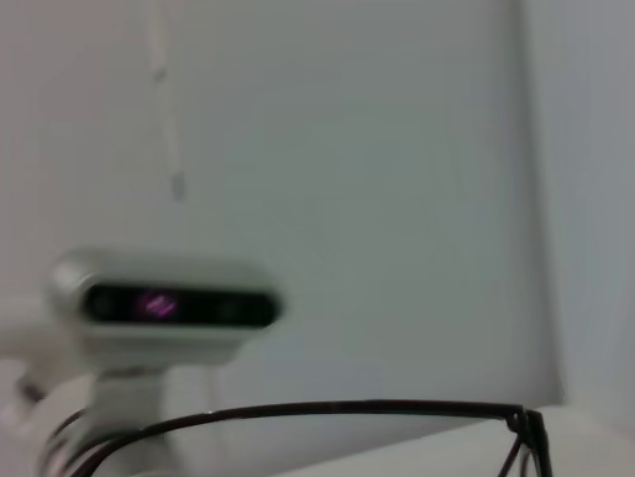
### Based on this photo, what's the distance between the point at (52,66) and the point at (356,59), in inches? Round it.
11

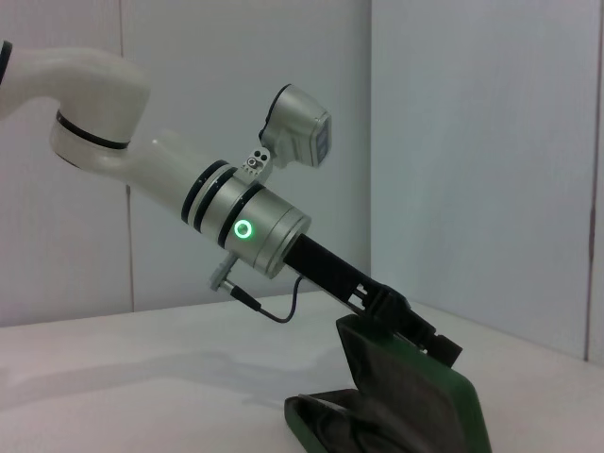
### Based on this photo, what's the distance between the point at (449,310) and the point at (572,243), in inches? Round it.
9

